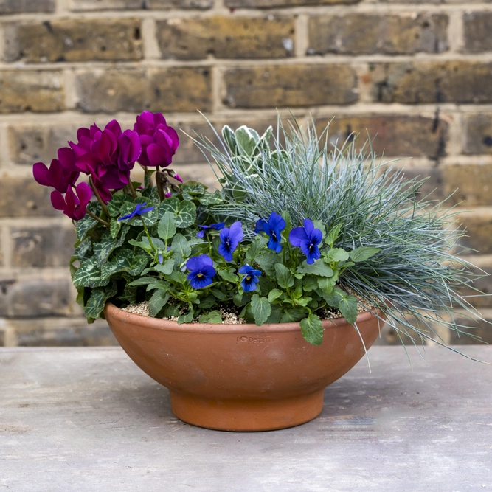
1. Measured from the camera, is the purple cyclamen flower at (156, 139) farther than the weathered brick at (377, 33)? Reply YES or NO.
NO.
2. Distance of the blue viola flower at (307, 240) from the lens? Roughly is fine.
About 36 inches.
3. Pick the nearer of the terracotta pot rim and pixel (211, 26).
The terracotta pot rim.
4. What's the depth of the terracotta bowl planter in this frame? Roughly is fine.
About 36 inches.
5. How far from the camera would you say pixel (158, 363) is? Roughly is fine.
About 37 inches.
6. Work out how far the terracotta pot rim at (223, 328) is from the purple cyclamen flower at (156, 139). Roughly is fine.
About 9 inches.
